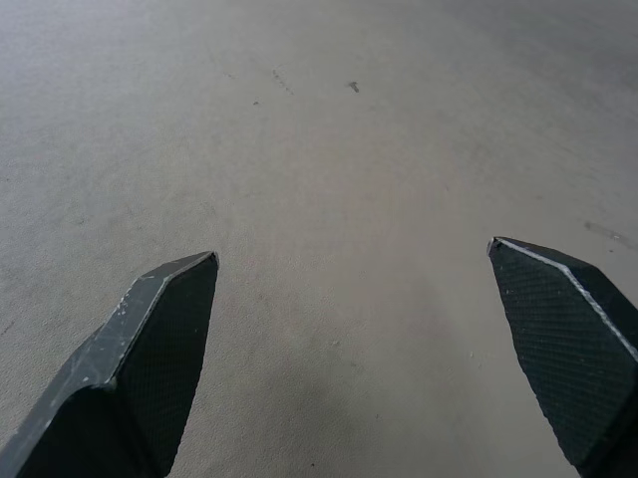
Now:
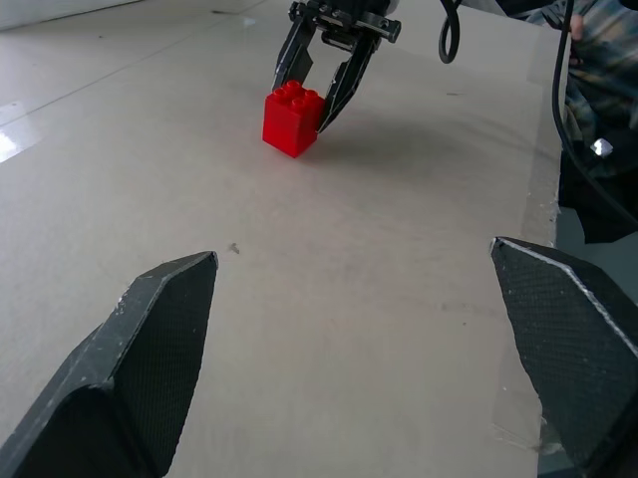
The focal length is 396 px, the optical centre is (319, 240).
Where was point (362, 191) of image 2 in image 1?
[512, 87]
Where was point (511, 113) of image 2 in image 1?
out of view
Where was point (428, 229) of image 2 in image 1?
[582, 147]
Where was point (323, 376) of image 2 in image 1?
[424, 233]
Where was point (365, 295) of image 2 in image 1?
[492, 178]
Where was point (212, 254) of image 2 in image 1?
on the gripper
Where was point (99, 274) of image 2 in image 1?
[206, 61]
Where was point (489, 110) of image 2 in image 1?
out of view
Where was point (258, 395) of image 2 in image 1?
[344, 222]
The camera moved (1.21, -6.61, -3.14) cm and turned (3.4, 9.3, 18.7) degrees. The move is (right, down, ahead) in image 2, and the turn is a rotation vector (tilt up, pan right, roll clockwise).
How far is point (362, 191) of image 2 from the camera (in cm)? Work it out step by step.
Match in image 1: (512, 87)
Lens distortion: small
With the camera's turn undone = (512, 87) rotated by (-3.4, -9.3, -18.7) degrees = (385, 81)
Disparity in y = 81 − 191 = -110 px
Pixels from centre = 81 − 240 = -159 px
Depth = (focal length × move down − pixels from centre × move ahead) / disparity = (396 × (-6.61) − (-159) × (-3.14)) / (-110) = (-2617.56 − 499.26) / (-110) = -3116.82 / (-110) = 28.3 cm
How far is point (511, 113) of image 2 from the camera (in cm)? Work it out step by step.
Match in image 1: out of view, so can't triangulate
Depth ≈ 37.9 cm
